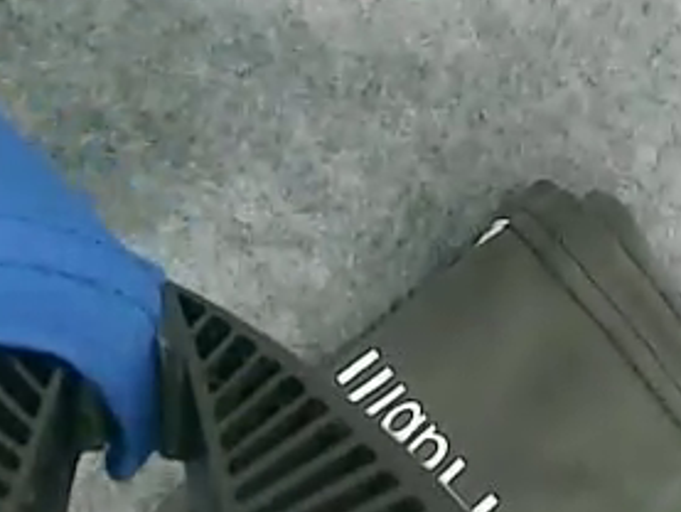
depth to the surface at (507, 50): 32.2 cm.
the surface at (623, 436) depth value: 32.4 cm.
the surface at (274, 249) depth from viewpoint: 30.3 cm.
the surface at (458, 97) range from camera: 31.8 cm.
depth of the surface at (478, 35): 31.8 cm.
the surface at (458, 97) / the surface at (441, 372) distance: 7.7 cm.
